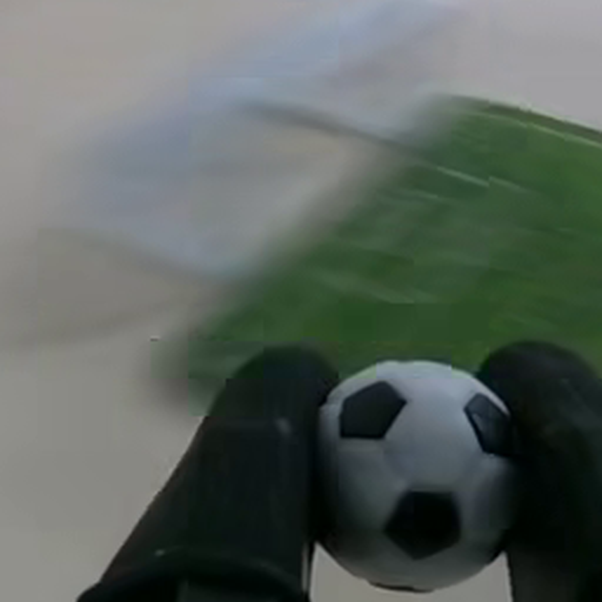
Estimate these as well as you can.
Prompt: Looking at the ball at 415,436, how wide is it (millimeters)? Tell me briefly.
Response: The estimated width of the ball at 415,436 is 17 mm.

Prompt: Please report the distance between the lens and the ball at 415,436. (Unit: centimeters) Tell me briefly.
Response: Looking through the camera, the ball at 415,436 is about 8.1 cm away.

